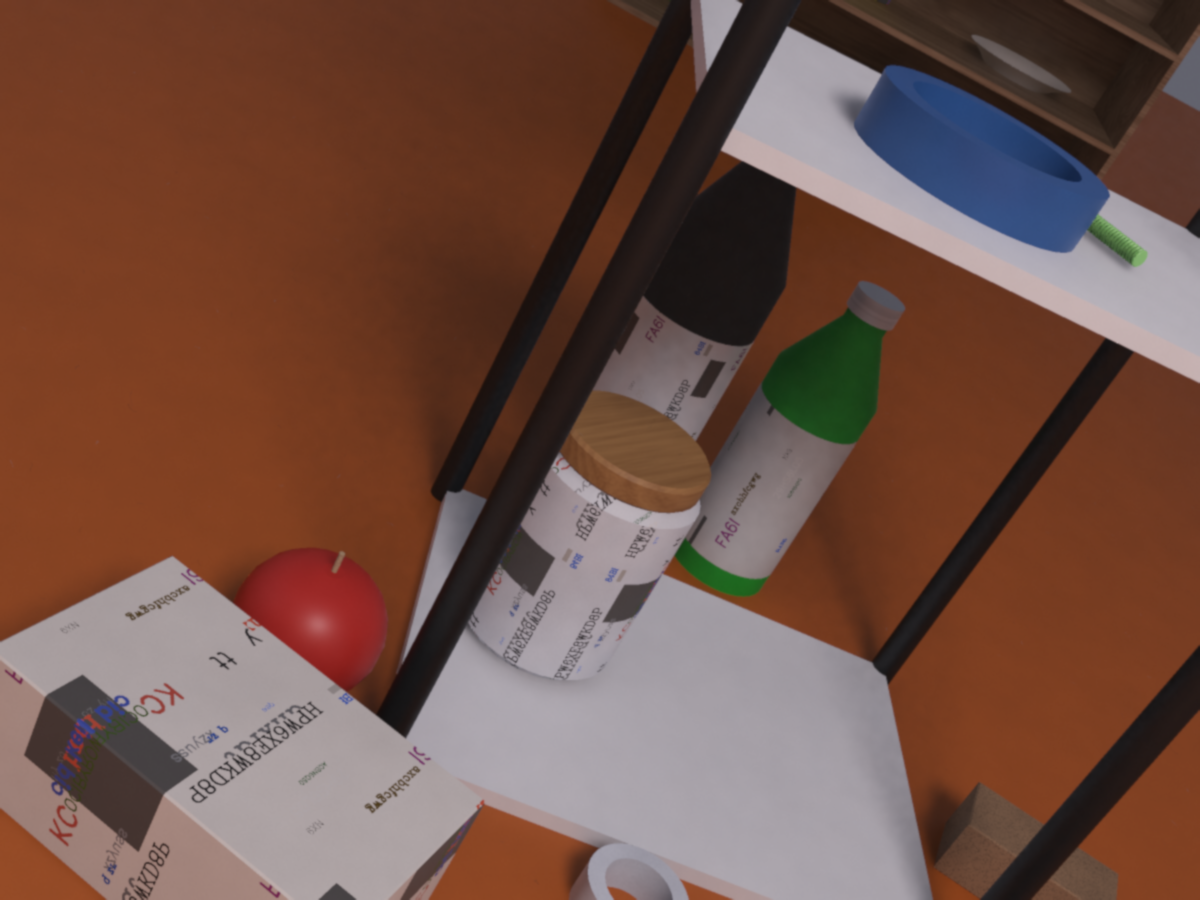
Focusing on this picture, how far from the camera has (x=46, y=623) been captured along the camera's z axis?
521 mm

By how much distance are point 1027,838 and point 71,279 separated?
61.2cm

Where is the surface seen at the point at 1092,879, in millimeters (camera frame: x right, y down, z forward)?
(253, 220, 737)

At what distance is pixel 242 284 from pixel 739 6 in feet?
1.295

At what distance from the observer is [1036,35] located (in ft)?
7.353

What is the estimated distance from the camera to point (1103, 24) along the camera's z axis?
221.6 centimetres

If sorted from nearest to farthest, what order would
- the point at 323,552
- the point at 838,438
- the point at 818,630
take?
1. the point at 323,552
2. the point at 838,438
3. the point at 818,630

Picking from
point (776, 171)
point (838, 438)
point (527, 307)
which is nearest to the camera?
point (776, 171)

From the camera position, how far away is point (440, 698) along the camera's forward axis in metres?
0.666

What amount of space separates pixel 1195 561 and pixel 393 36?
36.71 inches

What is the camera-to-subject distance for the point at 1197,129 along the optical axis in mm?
4237

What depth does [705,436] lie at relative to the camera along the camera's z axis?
1040 millimetres

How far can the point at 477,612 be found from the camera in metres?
0.706

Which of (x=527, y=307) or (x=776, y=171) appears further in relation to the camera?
(x=527, y=307)

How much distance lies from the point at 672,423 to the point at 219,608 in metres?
0.249

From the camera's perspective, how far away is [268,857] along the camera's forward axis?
0.480 meters

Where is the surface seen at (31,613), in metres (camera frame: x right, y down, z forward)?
(-0.240, 0.069, 0.606)

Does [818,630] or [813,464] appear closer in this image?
[813,464]

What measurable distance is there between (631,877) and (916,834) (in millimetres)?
193

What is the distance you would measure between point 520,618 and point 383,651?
6.7 cm

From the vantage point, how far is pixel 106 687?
50.9 cm

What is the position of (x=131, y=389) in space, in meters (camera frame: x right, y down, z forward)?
(-0.251, -0.032, 0.770)
